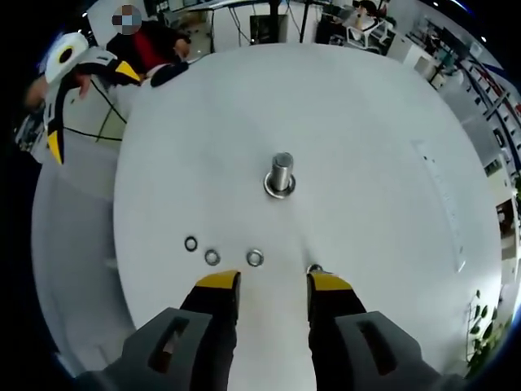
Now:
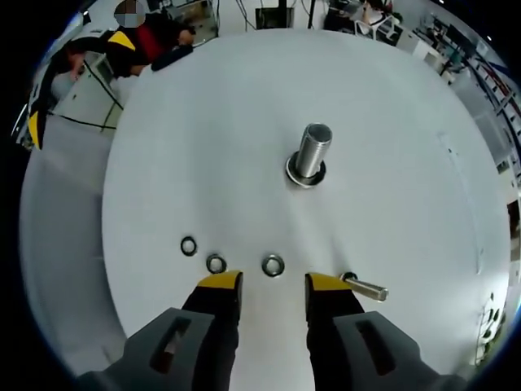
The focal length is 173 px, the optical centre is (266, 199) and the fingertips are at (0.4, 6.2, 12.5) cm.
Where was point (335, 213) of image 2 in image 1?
[304, 217]
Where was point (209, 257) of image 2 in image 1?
[207, 252]
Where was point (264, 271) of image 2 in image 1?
[248, 262]
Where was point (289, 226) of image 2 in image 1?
[268, 227]
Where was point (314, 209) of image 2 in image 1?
[288, 215]
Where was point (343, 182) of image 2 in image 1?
[315, 191]
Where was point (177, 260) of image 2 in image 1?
[181, 255]
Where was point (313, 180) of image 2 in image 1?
[285, 192]
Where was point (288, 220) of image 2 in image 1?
[267, 223]
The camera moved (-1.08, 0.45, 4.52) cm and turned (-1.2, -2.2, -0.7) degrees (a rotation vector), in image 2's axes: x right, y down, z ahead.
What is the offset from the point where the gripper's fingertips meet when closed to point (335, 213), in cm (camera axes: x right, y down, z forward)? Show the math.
Match in image 1: (304, 217)
Lens distortion: too large to triangulate
Depth ≈ 14.7 cm
Right of the camera ≈ 6.3 cm
Down from the camera ≈ 1.2 cm
Offset = (right, down, depth) - fingertips = (6.3, 1.2, 14.7) - (0.4, 6.2, 12.5) = (5.9, -5.0, 2.2) cm
Between the fingers? no
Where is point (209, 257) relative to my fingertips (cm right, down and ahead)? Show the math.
Match in image 1: (207, 252)
Lens distortion: small
Without the rotation = (207, 252) rotated by (1.2, 2.2, 0.7) degrees = (214, 247)
Disparity in y = 247 - 257 = -10 px
Pixels from centre = 247 - 199 = 48 px
Depth = (focal length × move down - pixels from centre × move ahead) / disparity = (173 × 0.45 - 48 × 4.52) / (-10) = (77.85 - 216.96) / (-10) = -139.11 / (-10) = 13.9 cm
Right of the camera ≈ -4.9 cm
Down from the camera ≈ 5.1 cm
Offset = (right, down, depth) - fingertips = (-4.9, 5.1, 13.9) - (0.4, 6.2, 12.5) = (-5.3, -1.1, 1.4) cm
Between the fingers? no
